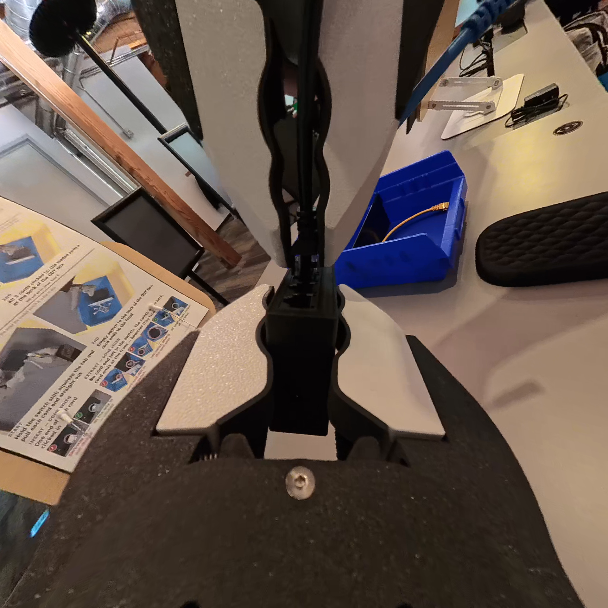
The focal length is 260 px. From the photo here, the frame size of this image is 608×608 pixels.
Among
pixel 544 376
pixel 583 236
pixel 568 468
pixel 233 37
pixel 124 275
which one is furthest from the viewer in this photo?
pixel 124 275

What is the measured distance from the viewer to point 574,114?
0.45 meters

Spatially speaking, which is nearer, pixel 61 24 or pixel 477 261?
pixel 477 261

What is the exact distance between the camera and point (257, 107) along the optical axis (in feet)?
0.27

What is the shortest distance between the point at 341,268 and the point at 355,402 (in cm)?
39.4

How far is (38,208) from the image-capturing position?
296.9 cm

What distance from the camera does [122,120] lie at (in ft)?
13.98

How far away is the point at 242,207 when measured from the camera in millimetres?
101

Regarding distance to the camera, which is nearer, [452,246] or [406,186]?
[452,246]

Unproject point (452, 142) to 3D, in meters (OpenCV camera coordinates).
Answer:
(0.401, -0.436, 0.691)

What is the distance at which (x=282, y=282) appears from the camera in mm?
106

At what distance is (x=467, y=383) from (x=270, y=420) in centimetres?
28.6

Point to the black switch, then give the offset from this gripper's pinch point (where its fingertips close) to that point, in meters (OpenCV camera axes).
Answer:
[301,355], offset (0.000, 0.025, -0.059)

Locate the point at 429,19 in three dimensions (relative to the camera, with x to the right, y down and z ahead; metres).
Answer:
(0.035, -0.080, 0.072)

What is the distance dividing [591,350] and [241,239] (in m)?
4.02

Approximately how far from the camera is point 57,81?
2.16 m

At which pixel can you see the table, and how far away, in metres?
[493, 329], 0.303 metres

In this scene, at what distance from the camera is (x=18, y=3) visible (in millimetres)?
2077

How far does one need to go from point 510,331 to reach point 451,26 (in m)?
0.82
